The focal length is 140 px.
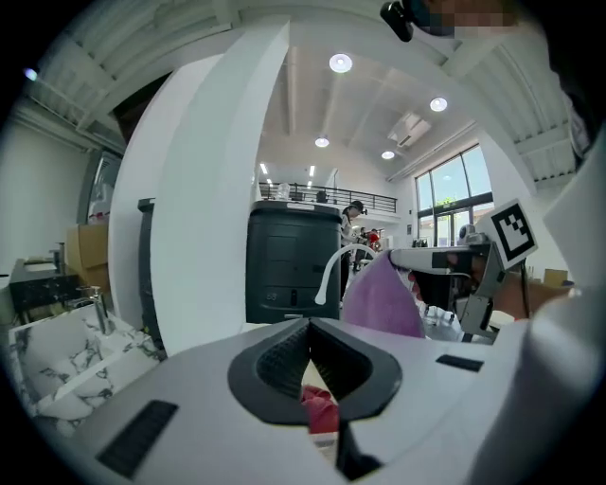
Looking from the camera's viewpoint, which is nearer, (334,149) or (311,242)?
(311,242)

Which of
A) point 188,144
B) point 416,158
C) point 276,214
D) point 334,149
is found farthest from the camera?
point 334,149

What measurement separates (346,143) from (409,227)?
168.78 inches

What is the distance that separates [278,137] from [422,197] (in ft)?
20.240

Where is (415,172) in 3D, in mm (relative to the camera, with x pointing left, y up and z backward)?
(-4352, 2915, -4491)

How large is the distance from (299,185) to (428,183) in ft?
16.796

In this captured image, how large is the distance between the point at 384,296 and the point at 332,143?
6456 mm

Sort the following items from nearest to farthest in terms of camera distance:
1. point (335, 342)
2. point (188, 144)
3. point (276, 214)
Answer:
1. point (335, 342)
2. point (188, 144)
3. point (276, 214)

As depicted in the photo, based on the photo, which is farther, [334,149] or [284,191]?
[334,149]

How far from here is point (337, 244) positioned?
2.558 ft

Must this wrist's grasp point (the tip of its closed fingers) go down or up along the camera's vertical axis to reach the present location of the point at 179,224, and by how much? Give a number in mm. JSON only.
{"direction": "up", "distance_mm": 107}

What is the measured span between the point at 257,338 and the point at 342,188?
610.2 centimetres

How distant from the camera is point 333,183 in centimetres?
554.1

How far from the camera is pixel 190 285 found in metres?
0.288

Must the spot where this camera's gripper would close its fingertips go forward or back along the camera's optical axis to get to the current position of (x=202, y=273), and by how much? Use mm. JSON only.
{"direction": "forward", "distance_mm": 179}

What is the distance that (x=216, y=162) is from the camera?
0.931 ft

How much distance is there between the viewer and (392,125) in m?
3.469

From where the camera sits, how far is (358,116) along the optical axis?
3593 mm

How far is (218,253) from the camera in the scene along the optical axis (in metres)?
0.324

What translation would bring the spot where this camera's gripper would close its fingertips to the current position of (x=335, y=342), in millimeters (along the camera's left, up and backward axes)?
(-10, -3, 37)

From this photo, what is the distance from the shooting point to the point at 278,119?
4158 millimetres

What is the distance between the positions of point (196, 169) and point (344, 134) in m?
6.077

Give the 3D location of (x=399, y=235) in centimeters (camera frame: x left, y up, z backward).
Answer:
(-405.2, 46.3, -555.1)

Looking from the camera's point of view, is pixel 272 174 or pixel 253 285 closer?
pixel 253 285

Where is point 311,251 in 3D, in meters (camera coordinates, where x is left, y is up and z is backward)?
(-0.032, -0.028, -0.716)

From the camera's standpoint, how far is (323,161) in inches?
203.16

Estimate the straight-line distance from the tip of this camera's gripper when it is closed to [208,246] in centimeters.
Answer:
29.6
